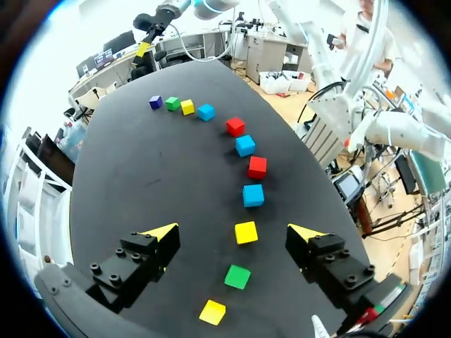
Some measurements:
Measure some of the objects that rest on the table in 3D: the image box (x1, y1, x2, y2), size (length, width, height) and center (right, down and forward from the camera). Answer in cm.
- blue cube: [242, 184, 264, 208], [3.3, 3.2, 3.0], [4.6, 5.0, 25.2] cm
- red cube: [248, 156, 267, 180], [3.3, 3.2, 3.0], [6.1, 0.0, 28.1] cm

